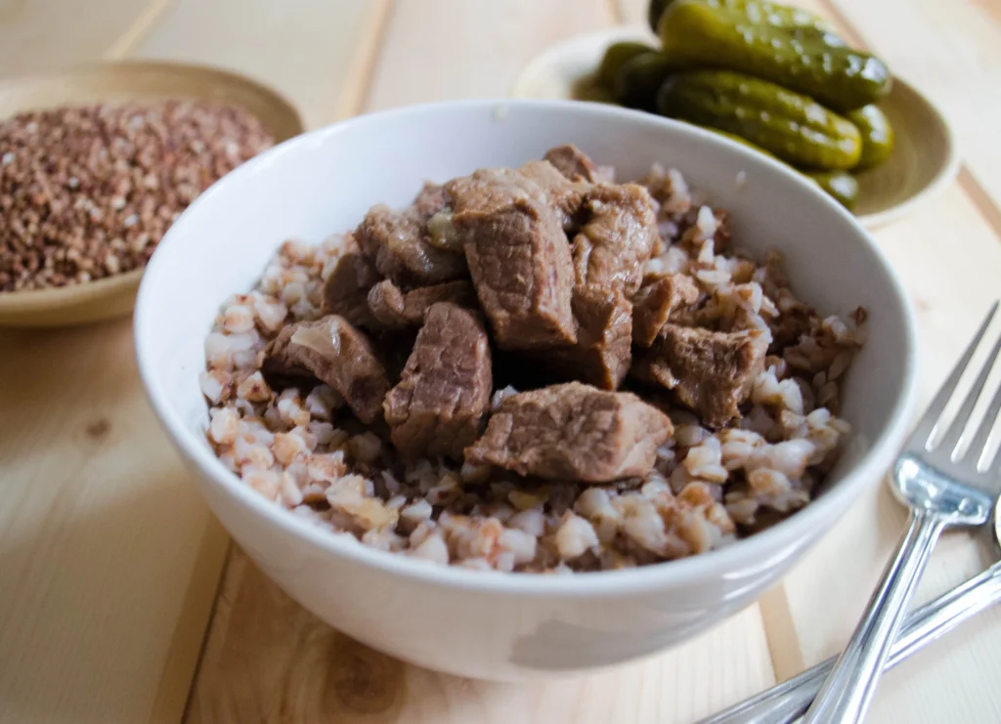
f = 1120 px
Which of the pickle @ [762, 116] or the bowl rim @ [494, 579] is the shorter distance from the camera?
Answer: Out of the pickle @ [762, 116] and the bowl rim @ [494, 579], closest to the camera is the bowl rim.
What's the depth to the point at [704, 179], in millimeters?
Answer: The camera is separated from the point at [704, 179] by 274mm.
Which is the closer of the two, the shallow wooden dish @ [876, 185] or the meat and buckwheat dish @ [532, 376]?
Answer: In the depth comparison of the shallow wooden dish @ [876, 185] and the meat and buckwheat dish @ [532, 376], the closer one is the meat and buckwheat dish.
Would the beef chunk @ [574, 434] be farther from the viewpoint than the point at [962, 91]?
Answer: nope
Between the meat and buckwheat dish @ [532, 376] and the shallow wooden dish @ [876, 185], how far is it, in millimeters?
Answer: The distance of the shallow wooden dish @ [876, 185] from the meat and buckwheat dish @ [532, 376] is about 203mm.
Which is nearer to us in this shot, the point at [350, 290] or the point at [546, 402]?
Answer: Depth-wise, of the point at [350, 290] and the point at [546, 402], the nearer is the point at [546, 402].
